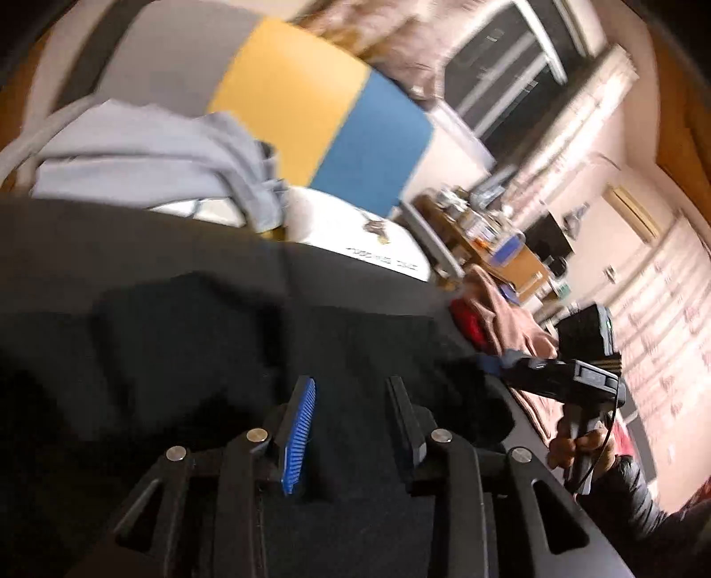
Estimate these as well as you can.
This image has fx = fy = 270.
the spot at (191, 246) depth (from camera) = 0.240 m.
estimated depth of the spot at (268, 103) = 0.562 m.
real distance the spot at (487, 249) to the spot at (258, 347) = 1.535 m.
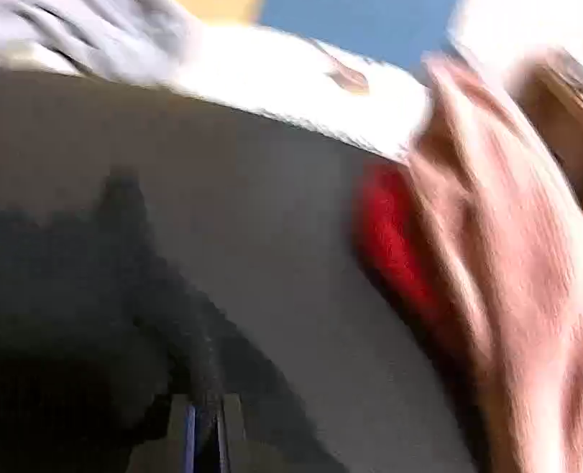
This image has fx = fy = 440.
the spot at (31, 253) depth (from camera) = 0.182 m.
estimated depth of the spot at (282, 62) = 0.569 m.
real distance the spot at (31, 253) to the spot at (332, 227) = 0.168 m.
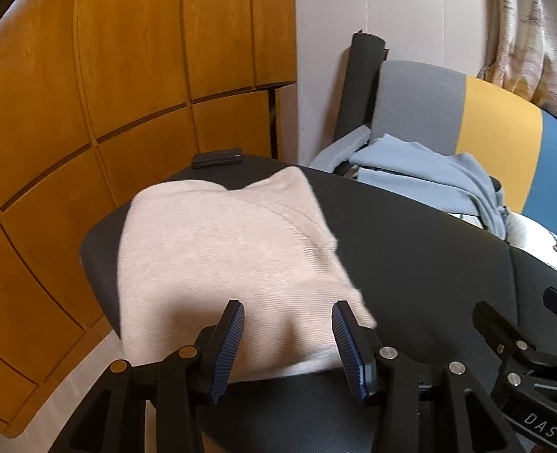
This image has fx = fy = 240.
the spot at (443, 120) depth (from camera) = 0.727 m.
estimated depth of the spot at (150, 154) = 0.722 m.
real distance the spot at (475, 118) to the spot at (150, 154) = 1.211 m.
